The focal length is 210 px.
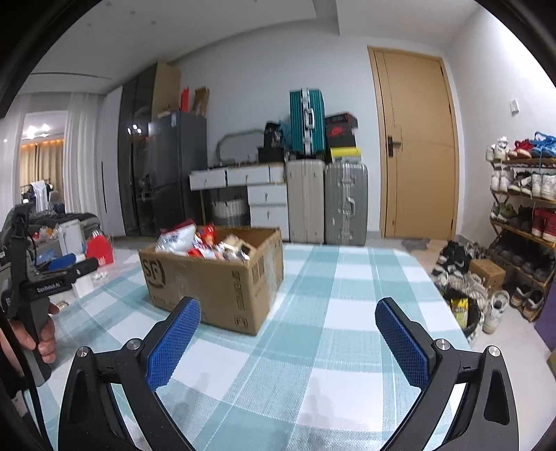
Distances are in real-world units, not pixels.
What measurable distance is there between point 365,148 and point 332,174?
2.294ft

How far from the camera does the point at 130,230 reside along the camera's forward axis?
2.421 metres

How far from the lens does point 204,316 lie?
0.260 meters

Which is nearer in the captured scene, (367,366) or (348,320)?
(367,366)

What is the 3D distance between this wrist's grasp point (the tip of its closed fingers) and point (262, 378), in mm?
123

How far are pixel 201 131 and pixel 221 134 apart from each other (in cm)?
24.6

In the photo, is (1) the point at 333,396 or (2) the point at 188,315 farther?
(1) the point at 333,396

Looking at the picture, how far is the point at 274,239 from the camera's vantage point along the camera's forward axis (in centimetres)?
31.7

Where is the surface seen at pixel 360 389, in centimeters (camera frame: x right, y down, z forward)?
(7.3, 14.9, 16.6)

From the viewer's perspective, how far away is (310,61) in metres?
1.738

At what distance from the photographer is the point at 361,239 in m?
1.705

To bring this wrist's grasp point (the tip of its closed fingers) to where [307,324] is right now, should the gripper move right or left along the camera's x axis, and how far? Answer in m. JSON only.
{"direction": "right", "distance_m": 0.026}

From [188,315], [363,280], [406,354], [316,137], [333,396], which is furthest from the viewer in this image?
[316,137]

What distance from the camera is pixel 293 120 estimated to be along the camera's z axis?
1605 millimetres

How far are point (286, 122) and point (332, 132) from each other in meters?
0.613

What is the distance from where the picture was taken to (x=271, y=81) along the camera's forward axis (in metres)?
1.899

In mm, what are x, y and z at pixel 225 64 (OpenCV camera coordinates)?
(-784, -2225, 1918)

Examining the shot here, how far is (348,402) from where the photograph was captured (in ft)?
0.497

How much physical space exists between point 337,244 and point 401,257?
50.67 inches

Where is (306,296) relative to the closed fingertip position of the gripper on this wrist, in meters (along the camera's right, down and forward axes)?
(0.030, 0.055, 0.210)

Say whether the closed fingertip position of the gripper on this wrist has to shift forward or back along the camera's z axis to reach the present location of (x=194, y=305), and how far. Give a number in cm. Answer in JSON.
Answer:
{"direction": "back", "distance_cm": 3.2}

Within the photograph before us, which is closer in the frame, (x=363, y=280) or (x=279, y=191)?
(x=363, y=280)

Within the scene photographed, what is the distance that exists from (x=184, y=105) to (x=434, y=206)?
3.121 metres

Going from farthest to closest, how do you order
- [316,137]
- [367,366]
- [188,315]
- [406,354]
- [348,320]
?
[316,137] → [348,320] → [367,366] → [188,315] → [406,354]

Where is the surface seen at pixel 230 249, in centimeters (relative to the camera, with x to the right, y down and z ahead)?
(-8.1, 1.2, 29.4)

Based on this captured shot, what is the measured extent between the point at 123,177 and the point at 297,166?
2.393 meters

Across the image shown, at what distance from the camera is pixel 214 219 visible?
2.030m
